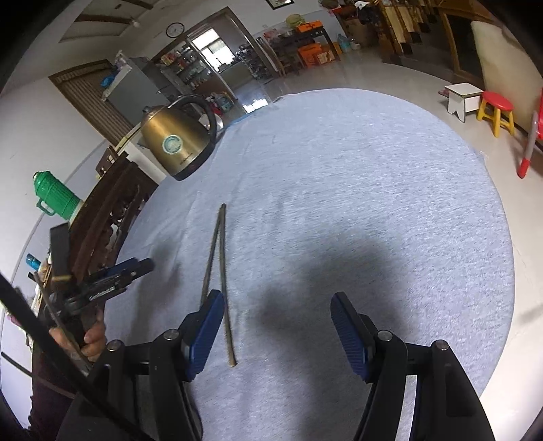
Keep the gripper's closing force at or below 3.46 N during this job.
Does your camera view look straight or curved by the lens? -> The view is curved and distorted, as with a wide-angle fisheye lens.
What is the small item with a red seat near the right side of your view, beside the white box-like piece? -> It is a small stool with a red seat and yellow legs.
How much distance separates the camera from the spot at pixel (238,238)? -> 238 millimetres
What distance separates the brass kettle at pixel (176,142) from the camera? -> 427 millimetres
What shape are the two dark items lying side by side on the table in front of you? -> They are long, thin and straight, like sticks.
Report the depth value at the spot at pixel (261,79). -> 3623 millimetres
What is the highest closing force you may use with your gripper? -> 3.46 N
